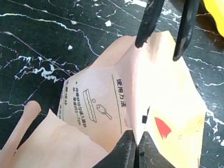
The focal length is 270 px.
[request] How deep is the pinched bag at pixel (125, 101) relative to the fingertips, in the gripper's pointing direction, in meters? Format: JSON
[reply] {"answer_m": 0.022}
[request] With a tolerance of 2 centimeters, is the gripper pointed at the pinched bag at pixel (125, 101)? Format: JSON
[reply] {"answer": true}
